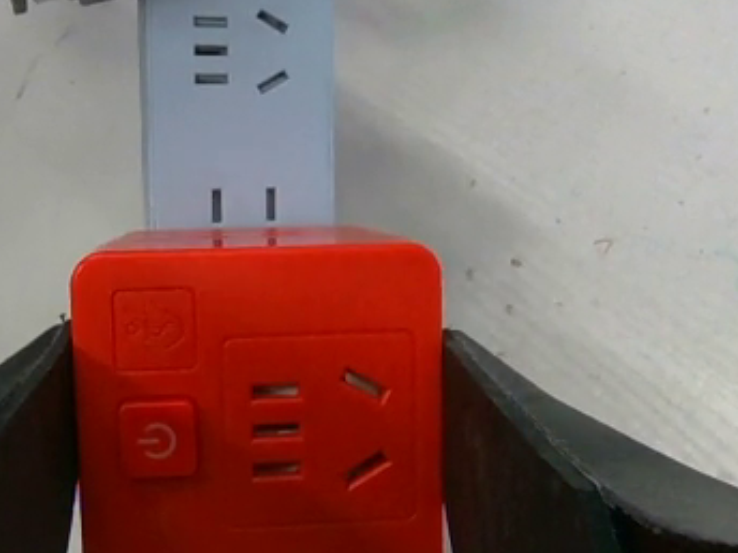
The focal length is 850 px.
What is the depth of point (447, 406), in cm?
13.5
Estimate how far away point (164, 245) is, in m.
0.139
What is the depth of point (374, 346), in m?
0.132
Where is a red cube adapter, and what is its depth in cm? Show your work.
Location: (260, 363)
Edges: (80, 423), (438, 415)
Size in the image = sqrt((438 - 80)^2 + (423 - 415)^2) = 358 px
Actual size ≈ 5.5 cm
Depth = focal length * actual size / size in the image = 850 * 5.5 / 358 = 13.1 cm
